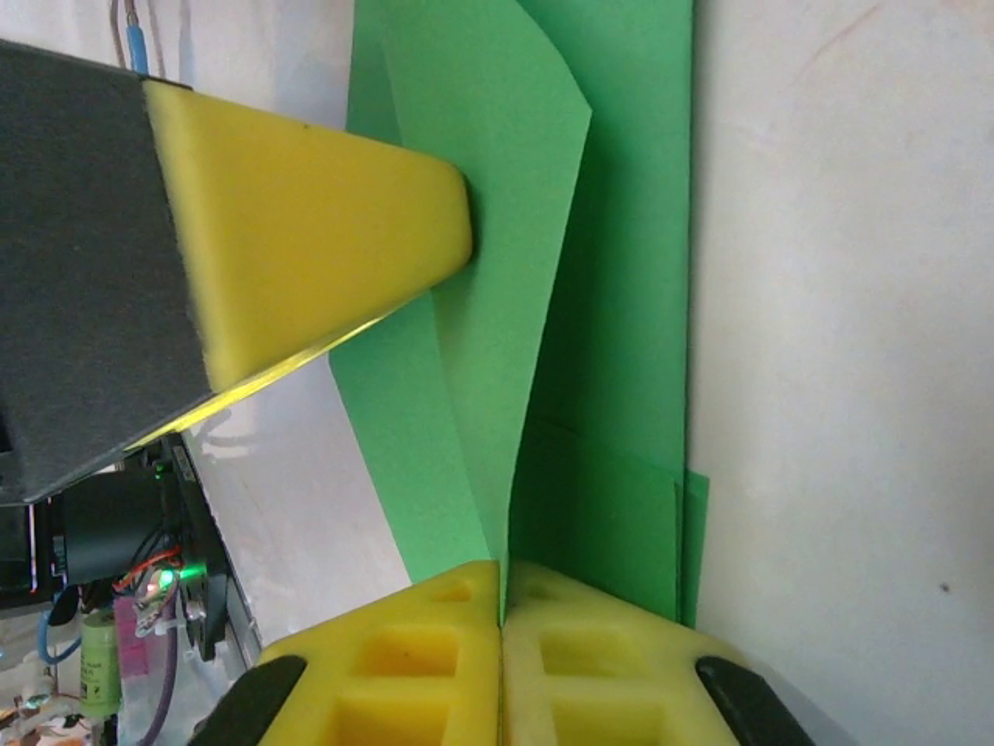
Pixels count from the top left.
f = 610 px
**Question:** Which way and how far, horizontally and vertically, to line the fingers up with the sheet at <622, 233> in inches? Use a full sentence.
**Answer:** In the wrist camera view, aligning the jaws with the sheet at <622, 233> takes a move of 0.6 inches to the right and 2.1 inches up.

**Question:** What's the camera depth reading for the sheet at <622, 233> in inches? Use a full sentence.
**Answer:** The sheet at <622, 233> is at a depth of 3.1 inches.

